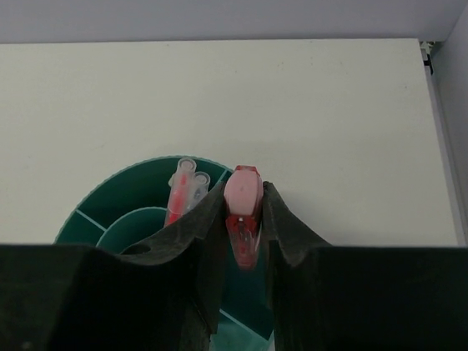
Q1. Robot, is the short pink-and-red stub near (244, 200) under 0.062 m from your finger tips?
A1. Yes

